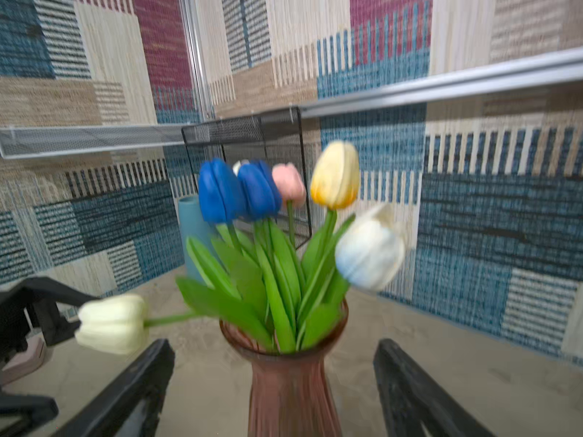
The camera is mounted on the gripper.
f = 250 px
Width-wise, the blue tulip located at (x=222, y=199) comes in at 2.9 centimeters.
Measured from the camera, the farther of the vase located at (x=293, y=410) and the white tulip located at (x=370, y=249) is the vase.
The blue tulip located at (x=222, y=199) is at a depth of 16.4 centimeters.
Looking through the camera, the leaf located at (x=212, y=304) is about 16.7 centimeters away.
